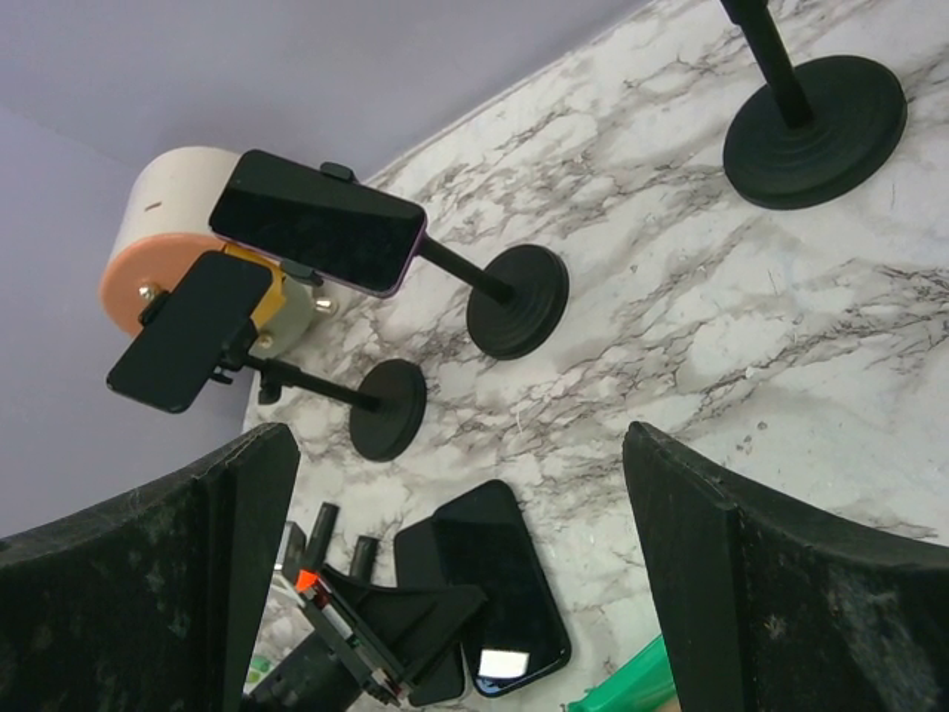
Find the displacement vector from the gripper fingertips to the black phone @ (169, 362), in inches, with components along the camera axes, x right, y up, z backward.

[-9.2, 0.7, -11.8]

